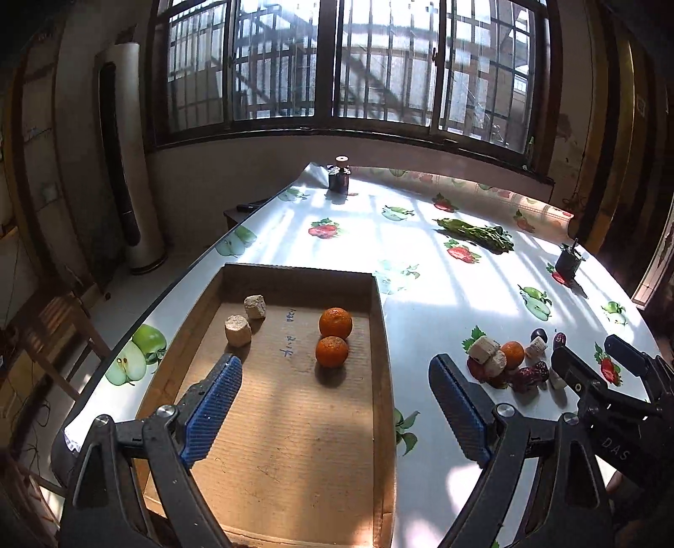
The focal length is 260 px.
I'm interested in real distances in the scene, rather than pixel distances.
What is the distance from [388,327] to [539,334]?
0.216 m

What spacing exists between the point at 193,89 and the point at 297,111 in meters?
0.883

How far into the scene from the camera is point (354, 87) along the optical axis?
1.134m

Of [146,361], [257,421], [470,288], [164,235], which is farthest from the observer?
[164,235]

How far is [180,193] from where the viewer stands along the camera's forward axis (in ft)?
4.985

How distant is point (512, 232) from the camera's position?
0.565m

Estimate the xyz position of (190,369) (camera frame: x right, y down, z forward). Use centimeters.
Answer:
(-15.5, 9.0, 23.3)

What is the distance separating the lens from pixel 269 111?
1.288 meters

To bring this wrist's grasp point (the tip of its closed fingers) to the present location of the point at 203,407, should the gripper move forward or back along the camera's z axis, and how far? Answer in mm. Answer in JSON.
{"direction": "back", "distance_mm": 58}

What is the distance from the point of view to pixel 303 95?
119.8cm

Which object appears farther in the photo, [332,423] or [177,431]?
[332,423]

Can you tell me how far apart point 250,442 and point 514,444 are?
0.200 meters

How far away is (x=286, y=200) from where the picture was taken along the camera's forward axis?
58.8 centimetres

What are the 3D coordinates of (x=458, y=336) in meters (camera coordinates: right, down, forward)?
(0.151, 0.065, 0.290)

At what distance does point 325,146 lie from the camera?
1224 millimetres

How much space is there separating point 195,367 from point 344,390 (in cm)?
15.8

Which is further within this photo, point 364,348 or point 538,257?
point 538,257

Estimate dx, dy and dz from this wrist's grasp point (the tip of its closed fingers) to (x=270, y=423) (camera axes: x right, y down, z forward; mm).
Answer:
(-57, 87, 68)

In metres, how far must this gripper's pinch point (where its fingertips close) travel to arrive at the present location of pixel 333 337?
0.122

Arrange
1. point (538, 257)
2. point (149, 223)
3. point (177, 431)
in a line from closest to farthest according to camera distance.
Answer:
point (177, 431) → point (538, 257) → point (149, 223)

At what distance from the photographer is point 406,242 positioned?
0.467 metres

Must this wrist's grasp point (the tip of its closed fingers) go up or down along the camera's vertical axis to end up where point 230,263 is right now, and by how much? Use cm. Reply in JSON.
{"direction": "up", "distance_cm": 6.2}

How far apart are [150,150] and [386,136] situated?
1627 mm

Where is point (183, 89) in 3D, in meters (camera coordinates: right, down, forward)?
(-1.122, -1.428, 1.252)

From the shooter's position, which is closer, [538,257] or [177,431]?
[177,431]

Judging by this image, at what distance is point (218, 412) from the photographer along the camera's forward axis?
8.4cm

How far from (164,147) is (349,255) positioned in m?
1.760
